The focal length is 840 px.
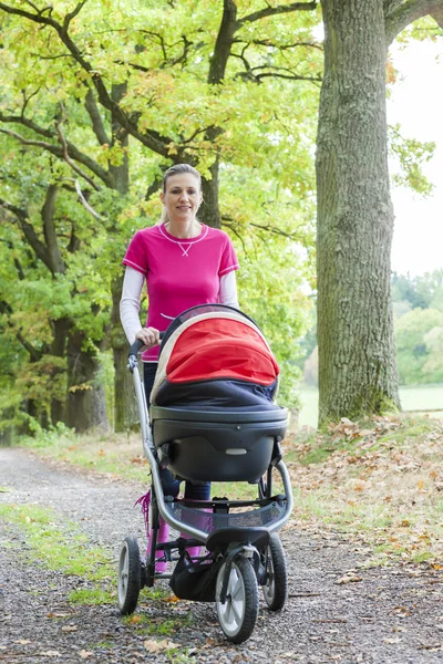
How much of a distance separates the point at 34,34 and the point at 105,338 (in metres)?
11.9

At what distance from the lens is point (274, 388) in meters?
3.85

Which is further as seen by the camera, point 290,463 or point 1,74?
point 1,74

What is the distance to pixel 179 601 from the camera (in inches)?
175

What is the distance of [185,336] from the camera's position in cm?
381

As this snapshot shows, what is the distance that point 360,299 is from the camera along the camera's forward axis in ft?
31.3

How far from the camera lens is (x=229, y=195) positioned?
65.7 feet

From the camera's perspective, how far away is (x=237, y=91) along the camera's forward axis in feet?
48.0

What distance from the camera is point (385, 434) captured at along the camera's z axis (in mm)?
8930

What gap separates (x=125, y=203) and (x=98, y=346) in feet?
29.8

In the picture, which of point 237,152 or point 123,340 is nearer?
point 237,152

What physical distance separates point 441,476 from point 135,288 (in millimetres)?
3933

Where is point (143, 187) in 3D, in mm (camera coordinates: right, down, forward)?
(-2322, -4298, 24891)

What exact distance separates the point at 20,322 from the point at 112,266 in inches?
441

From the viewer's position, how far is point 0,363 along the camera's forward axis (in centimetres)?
3247

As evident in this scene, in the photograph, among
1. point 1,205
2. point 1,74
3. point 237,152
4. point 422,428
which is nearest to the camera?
point 422,428

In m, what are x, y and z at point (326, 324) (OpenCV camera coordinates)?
(1.22, -0.08, 9.77)

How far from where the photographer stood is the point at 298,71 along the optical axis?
1669cm

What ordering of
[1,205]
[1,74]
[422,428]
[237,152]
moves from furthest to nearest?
[1,205] → [1,74] → [237,152] → [422,428]

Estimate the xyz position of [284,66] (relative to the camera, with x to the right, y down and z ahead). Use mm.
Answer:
(1269, -5377, 16969)

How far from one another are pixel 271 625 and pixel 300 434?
6.94 metres

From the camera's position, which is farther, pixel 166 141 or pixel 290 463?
pixel 166 141

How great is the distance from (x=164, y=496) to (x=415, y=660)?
4.49ft
